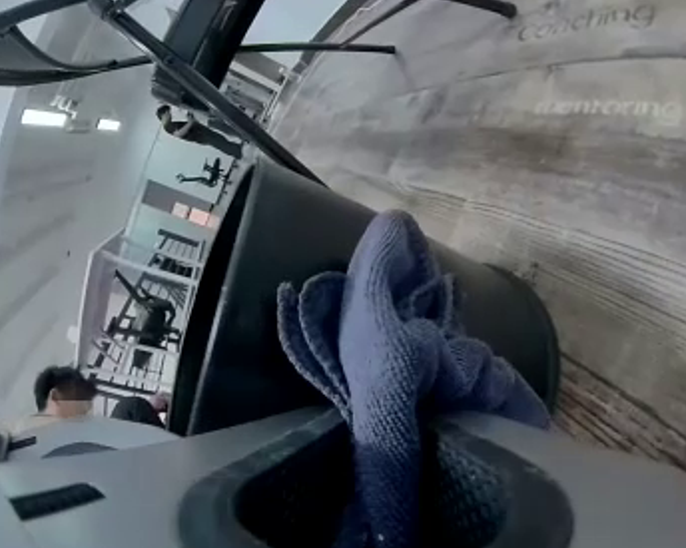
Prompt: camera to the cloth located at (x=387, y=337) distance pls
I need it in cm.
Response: 8.1

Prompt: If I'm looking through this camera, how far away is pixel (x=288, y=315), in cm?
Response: 10.2

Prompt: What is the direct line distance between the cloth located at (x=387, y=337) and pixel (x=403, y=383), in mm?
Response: 13

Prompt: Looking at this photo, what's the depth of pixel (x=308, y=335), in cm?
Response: 9.5

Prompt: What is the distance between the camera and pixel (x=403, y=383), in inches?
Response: 3.0

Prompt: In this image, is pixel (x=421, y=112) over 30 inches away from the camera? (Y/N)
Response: N

